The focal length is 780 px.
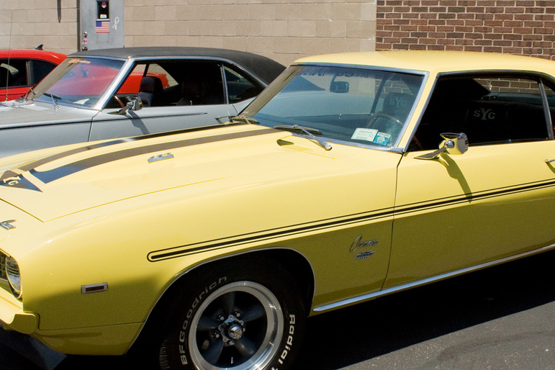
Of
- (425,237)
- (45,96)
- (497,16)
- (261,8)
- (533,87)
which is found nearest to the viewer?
(425,237)

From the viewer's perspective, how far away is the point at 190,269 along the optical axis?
3.32 m

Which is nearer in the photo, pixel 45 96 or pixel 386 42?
pixel 45 96

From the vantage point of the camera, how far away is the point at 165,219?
3.30 metres

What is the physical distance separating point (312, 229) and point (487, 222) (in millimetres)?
1220

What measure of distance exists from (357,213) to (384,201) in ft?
0.59

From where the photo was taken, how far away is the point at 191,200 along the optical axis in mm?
3404

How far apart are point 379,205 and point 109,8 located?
442 inches

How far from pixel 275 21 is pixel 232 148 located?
793 centimetres

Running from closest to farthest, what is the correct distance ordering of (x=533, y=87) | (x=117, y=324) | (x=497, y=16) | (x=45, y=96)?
1. (x=117, y=324)
2. (x=533, y=87)
3. (x=45, y=96)
4. (x=497, y=16)

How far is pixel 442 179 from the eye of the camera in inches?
161

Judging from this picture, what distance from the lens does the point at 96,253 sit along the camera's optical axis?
3.16 meters

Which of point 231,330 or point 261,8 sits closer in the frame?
point 231,330

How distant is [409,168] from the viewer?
4.01m

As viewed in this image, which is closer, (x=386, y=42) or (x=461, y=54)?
(x=461, y=54)

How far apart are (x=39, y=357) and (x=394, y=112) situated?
2.18 m

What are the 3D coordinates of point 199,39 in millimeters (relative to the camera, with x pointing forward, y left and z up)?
(12752, 1267, 2355)

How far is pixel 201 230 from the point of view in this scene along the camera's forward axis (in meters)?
3.35

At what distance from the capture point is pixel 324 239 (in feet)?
12.1

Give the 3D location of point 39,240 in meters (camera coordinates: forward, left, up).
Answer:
(3.16, 0.94, -0.22)

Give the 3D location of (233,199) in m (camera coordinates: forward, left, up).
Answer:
(3.48, 0.19, -0.06)

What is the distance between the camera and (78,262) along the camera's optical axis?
3127 mm

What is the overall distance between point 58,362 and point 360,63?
2.45 metres
